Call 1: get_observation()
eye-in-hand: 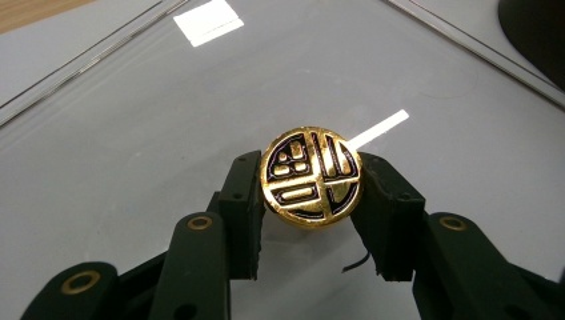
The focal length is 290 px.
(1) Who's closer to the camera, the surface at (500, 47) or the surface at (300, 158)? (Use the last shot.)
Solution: It looks like the surface at (300, 158) is nearer.
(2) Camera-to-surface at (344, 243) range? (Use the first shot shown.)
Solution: Depth: 0.122 meters.
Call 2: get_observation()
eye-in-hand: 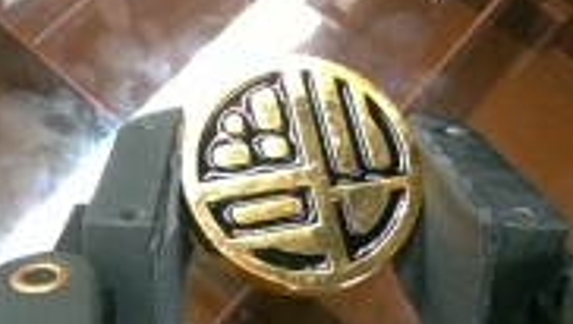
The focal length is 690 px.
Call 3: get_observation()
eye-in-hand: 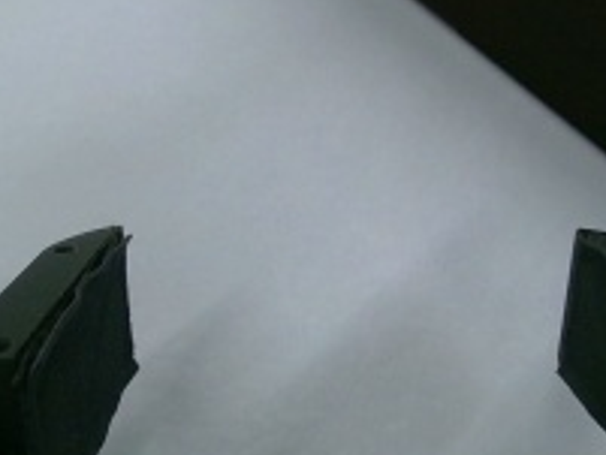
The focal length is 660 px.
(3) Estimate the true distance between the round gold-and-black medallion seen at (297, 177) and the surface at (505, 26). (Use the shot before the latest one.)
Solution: That's roughly 0.148 meters.
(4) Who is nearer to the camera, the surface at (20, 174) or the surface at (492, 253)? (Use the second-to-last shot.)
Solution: Looks like the surface at (492, 253).
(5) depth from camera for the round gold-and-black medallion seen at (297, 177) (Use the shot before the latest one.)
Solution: 0.086 meters, roughly.
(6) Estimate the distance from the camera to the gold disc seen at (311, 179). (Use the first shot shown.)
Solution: Approximately 0.080 meters.
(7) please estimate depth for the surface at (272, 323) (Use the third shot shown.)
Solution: Depth: 0.133 meters.
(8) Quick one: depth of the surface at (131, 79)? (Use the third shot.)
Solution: 0.160 meters.
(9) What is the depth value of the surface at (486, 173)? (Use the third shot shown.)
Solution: 0.153 meters or so.
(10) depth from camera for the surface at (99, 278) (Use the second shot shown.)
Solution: That's 0.068 meters.
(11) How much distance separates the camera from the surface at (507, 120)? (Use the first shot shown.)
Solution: 0.145 meters, roughly.
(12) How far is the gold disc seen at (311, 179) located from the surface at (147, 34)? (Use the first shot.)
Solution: My estimate is 0.139 meters.
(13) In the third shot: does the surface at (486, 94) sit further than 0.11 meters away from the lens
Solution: yes
